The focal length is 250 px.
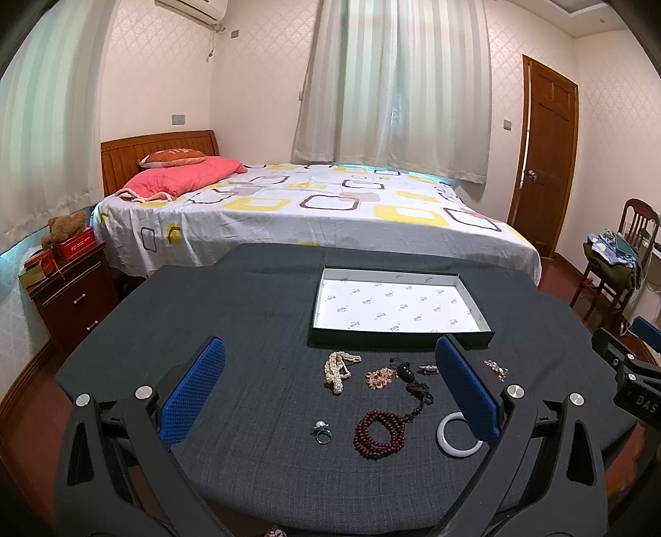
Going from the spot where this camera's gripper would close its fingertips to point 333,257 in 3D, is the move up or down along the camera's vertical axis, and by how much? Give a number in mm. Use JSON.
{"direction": "up", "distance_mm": 60}

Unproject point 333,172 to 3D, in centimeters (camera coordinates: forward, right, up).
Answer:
(172.3, 1.7, 67.3)

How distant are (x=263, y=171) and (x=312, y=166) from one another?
1.476 feet

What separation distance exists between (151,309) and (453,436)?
0.59 m

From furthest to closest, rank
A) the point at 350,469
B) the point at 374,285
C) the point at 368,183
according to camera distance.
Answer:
1. the point at 368,183
2. the point at 374,285
3. the point at 350,469

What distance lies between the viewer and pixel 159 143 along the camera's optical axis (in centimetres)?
136.6

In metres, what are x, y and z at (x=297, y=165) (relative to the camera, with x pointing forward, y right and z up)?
(2.055, -0.287, 0.871)

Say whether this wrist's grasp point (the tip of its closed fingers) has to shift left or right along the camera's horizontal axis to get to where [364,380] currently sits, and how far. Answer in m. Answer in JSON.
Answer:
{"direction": "right", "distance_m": 0.049}

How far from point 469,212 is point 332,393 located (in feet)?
3.36

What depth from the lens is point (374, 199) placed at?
1036mm

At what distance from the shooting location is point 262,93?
1.84m

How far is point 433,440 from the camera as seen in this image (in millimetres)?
249

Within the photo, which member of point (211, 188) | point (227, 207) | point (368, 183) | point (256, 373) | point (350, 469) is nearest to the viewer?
point (350, 469)

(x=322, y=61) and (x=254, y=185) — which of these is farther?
(x=322, y=61)

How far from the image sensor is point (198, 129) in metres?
1.85

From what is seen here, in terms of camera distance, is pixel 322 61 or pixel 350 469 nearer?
pixel 350 469

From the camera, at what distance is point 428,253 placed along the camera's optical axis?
758mm

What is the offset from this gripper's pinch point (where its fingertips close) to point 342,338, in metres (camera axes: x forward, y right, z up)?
(0.263, 0.019, -0.078)

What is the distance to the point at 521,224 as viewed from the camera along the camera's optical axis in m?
1.99

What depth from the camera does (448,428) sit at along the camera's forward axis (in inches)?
10.33

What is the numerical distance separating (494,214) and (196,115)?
9.526ft

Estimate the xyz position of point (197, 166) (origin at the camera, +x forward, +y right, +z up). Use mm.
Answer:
(1335, -829, 621)

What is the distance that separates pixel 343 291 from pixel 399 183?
3.831 ft

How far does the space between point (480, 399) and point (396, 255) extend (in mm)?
695

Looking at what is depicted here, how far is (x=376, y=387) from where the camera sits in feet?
1.08

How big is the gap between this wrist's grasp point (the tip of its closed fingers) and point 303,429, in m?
0.22

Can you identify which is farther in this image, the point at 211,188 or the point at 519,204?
the point at 519,204
